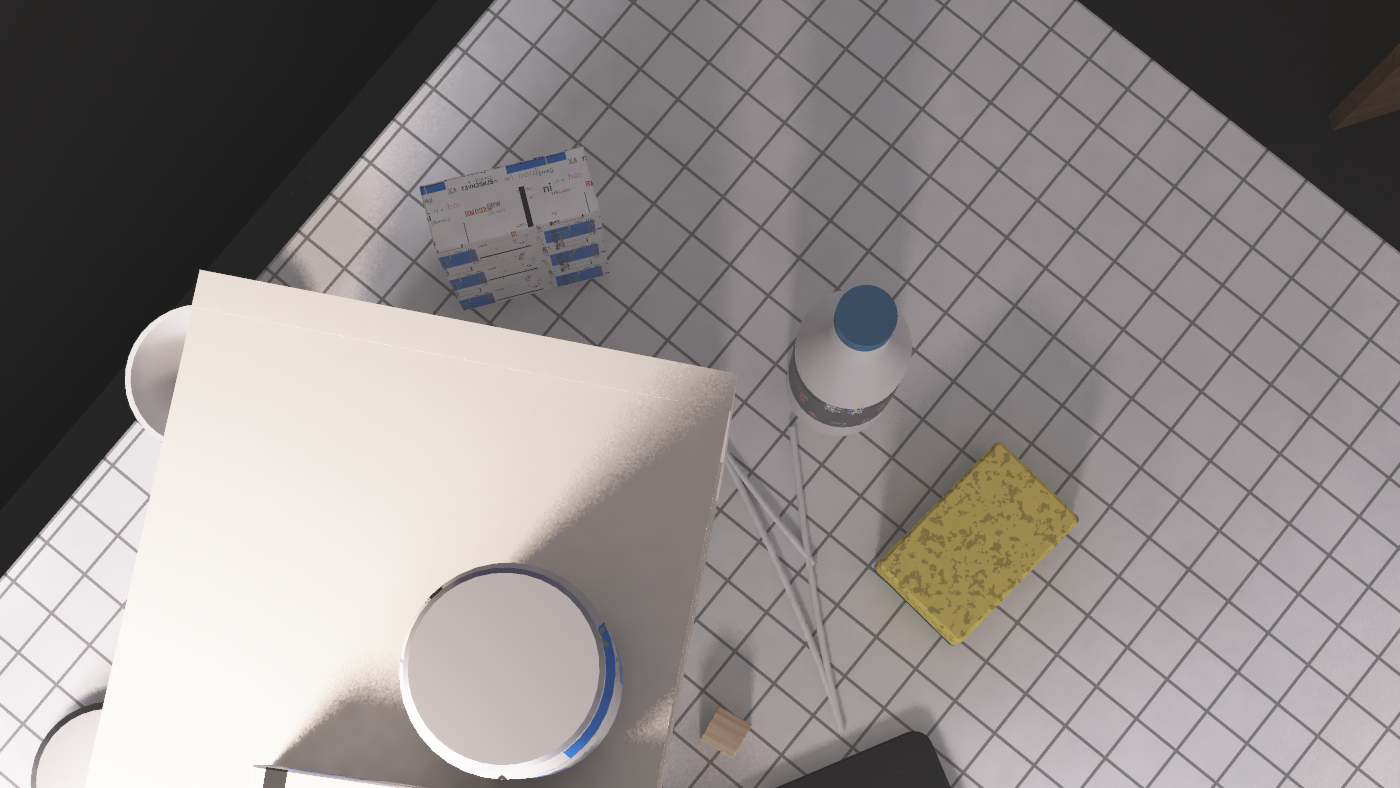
Check whether the distance from the camera to the bottle at (x=848, y=360) is below 5.6ft.
(A) Yes
(B) No
Answer: A
Estimate depth: the box at (x=517, y=228).
(A) 4.4ft
(B) 0.5ft
(C) 1.1ft
(D) 2.1ft
Answer: A
how about the surface at (x=515, y=260), is it farther than 2ft from the camera
(A) No
(B) Yes
Answer: B
i need the depth for the cube at (x=725, y=732)
(A) 9.1ft
(B) 4.8ft
Answer: B
What distance is the surface at (x=1032, y=503) from the camera at?
(A) 9.8ft
(B) 4.8ft
(C) 41.5ft
(D) 20.2ft
Answer: B
Give me the range from the camera to the surface at (x=514, y=291).
(A) 10.5ft
(B) 4.9ft
(C) 2.3ft
(D) 22.7ft
Answer: B
